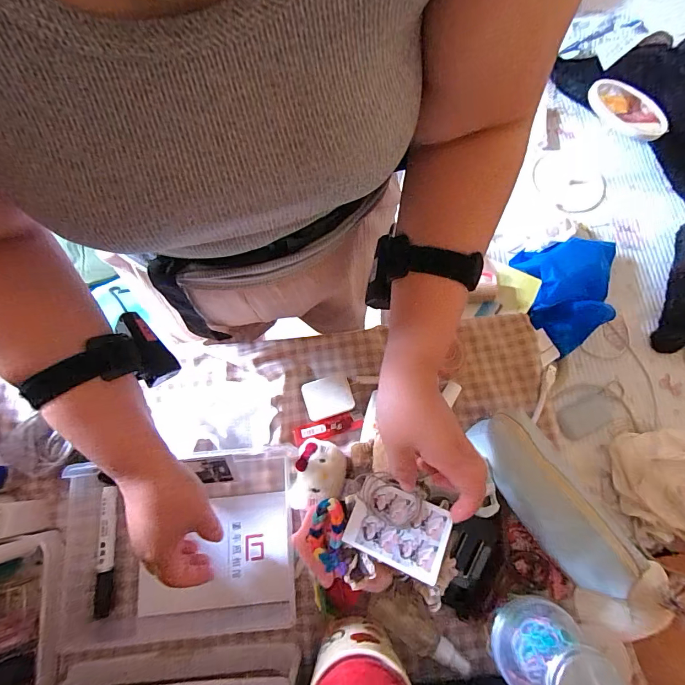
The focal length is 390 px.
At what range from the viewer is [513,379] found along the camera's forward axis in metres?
0.492

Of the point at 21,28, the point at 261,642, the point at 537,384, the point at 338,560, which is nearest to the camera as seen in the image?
the point at 21,28

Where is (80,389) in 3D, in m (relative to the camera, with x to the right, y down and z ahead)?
(-0.197, 0.036, 0.290)

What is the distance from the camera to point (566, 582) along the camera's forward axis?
415 millimetres

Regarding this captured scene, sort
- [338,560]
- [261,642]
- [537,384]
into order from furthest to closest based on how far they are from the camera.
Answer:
[537,384]
[261,642]
[338,560]

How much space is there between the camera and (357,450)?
423 mm

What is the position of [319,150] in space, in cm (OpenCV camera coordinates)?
(-1.3, -10.4, 21.1)

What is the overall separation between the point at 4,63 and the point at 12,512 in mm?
427

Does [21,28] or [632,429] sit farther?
[632,429]

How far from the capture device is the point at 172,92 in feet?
0.565

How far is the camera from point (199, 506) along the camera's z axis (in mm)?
336

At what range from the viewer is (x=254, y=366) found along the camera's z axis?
0.465m

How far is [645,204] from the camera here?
3.147 feet

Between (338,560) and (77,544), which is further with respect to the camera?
(77,544)

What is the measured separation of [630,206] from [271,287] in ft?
3.360

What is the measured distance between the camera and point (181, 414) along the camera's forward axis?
1.495 ft

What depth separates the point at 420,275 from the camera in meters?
0.313

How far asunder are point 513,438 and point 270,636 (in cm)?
33.5

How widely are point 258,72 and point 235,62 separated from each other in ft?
0.034

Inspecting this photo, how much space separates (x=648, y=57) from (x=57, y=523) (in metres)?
1.524

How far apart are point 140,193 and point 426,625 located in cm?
46.1

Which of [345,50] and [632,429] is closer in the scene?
[345,50]

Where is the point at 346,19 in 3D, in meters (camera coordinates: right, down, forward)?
(0.002, -0.140, 0.169)
